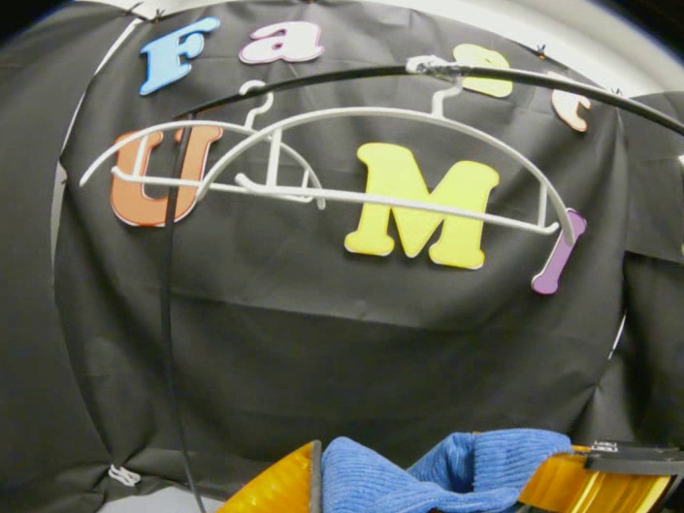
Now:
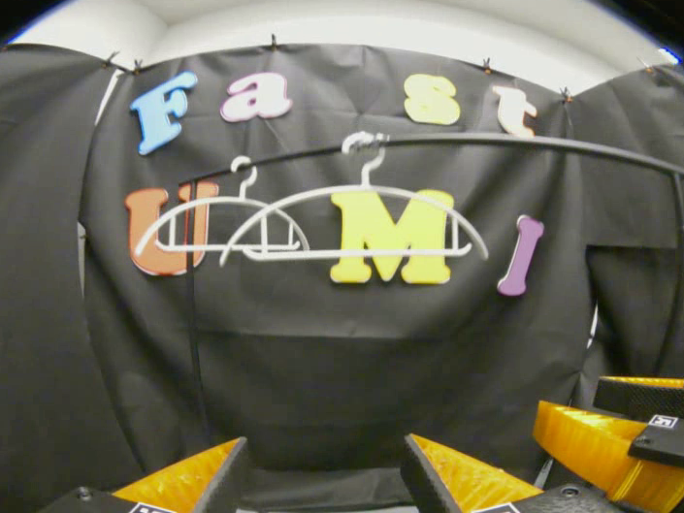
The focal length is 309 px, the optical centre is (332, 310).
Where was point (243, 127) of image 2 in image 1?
[262, 70]
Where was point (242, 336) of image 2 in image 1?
[229, 306]
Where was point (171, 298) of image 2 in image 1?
[149, 252]
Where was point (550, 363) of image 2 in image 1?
[568, 372]
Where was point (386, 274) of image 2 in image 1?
[411, 250]
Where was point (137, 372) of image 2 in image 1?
[107, 339]
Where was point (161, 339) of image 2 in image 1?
[135, 303]
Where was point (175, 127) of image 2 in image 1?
[184, 67]
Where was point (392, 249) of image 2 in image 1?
[422, 221]
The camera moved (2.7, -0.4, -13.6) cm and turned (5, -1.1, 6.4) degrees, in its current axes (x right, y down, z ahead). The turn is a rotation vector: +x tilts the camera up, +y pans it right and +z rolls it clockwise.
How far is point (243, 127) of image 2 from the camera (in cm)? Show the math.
Same point in image 1: (262, 70)
Lens distortion: too large to triangulate
Estimated depth ≈ 69.4 cm
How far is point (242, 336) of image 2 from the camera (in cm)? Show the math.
Same point in image 1: (229, 306)
Lens distortion: small
Without the rotation = (229, 306) rotated by (-5, 1.1, -6.4) degrees = (237, 344)
Disparity in y = 344 − 336 = 8 px, too small to triangulate
Estimated depth ≈ 81.0 cm
